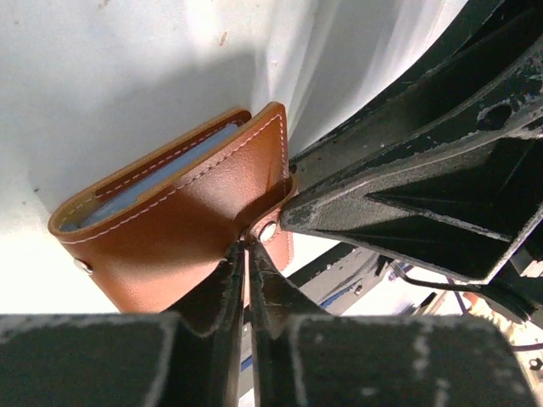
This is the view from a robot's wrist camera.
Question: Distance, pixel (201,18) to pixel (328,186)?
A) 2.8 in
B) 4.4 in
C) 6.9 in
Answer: A

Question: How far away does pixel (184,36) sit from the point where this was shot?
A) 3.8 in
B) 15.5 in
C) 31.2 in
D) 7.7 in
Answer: A

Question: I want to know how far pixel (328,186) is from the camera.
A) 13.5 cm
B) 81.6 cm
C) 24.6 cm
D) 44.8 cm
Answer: A

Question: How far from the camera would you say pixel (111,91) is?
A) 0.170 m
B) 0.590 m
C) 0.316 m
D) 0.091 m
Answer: D

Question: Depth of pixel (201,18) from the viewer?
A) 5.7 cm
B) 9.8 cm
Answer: B

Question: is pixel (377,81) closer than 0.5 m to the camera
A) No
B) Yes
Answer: B

